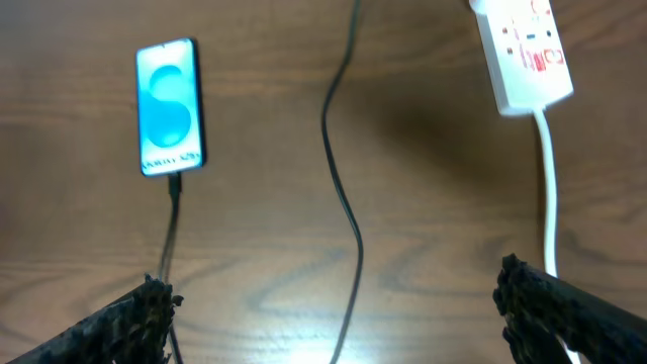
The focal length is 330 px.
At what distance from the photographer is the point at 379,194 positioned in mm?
333

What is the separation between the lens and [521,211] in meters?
0.31

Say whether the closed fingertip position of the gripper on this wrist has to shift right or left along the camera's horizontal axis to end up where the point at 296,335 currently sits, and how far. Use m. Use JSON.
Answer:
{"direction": "left", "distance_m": 0.023}

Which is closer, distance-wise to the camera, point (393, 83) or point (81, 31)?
point (393, 83)

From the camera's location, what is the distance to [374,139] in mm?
344

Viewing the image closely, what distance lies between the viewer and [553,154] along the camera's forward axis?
0.32 m

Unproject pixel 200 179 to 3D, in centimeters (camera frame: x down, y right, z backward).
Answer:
(-0.1, -13.2, -36.0)

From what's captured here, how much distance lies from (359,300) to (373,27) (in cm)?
29.2

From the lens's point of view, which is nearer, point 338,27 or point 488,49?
point 488,49

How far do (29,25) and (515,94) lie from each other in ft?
1.94

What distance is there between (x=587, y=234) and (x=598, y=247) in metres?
0.01

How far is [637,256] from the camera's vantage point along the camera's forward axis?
296 mm

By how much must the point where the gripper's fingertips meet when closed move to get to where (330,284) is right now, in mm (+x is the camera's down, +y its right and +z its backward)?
(68, 10, -230)

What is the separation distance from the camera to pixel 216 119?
0.37 m

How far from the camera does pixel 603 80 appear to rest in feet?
1.07

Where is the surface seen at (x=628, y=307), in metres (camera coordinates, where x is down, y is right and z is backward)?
(0.114, 0.274, -0.290)

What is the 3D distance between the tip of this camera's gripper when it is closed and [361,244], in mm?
238

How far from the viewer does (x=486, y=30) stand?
33.3 centimetres

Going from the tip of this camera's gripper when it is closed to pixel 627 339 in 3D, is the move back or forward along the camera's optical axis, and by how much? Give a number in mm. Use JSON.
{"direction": "back", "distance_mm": 40}

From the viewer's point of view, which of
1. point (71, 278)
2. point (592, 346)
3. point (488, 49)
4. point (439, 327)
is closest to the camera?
point (592, 346)

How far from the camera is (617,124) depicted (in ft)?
1.04

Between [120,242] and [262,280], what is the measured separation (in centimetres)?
16.7

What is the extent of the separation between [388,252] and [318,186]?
0.10 meters

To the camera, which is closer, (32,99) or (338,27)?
(338,27)

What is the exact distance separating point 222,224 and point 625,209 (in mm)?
391

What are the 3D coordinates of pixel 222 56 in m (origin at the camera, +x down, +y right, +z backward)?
(-0.146, -0.114, -0.383)

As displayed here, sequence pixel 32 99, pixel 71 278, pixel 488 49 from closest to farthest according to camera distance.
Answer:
pixel 488 49, pixel 71 278, pixel 32 99
